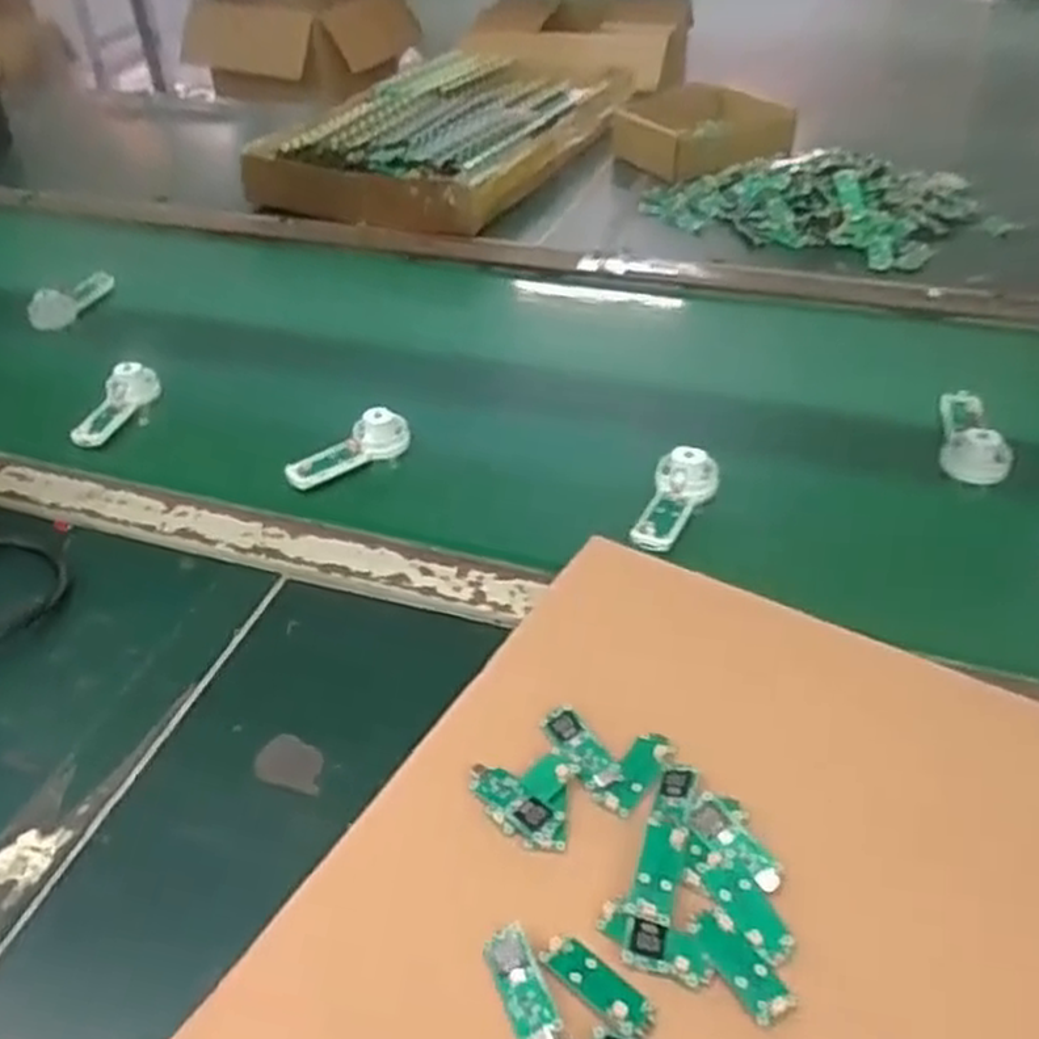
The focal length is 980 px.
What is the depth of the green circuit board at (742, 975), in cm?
40.9
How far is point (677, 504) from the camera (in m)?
0.630
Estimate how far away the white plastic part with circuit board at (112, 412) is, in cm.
76.7
